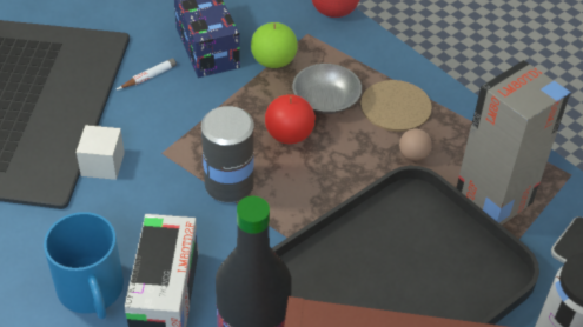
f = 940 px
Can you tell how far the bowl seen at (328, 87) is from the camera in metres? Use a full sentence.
From the viewpoint of this photo, the bowl seen at (328, 87) is 1.38 m away.
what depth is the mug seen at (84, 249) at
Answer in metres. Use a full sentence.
The mug seen at (84, 249) appears at a camera distance of 1.16 m.
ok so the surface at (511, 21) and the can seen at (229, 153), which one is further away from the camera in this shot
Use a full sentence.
Of the surface at (511, 21) and the can seen at (229, 153), the more remote from the camera is the surface at (511, 21).
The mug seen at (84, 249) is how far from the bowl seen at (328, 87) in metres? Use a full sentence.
The bowl seen at (328, 87) and the mug seen at (84, 249) sit about 0.44 m from each other.
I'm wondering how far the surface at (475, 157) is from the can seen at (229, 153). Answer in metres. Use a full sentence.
The distance of the can seen at (229, 153) from the surface at (475, 157) is about 0.30 m.
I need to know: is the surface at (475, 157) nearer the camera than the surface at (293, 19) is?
yes
